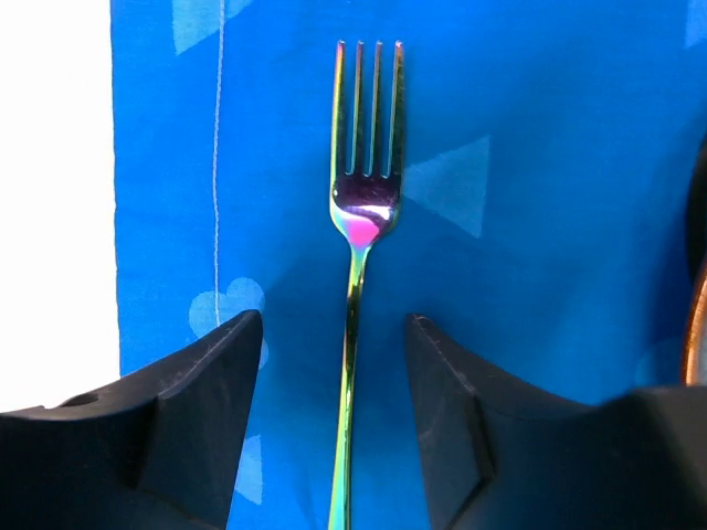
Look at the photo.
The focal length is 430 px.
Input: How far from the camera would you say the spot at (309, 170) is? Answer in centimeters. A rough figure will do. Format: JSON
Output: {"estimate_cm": 14}
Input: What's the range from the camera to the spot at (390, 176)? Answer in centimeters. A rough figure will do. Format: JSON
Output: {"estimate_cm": 14}
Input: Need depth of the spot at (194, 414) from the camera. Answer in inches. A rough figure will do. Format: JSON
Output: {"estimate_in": 4}
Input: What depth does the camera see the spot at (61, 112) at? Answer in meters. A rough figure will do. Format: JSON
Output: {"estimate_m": 0.16}
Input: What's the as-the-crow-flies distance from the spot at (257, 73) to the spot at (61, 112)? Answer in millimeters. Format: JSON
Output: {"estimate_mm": 78}
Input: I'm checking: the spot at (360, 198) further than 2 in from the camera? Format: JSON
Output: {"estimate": true}
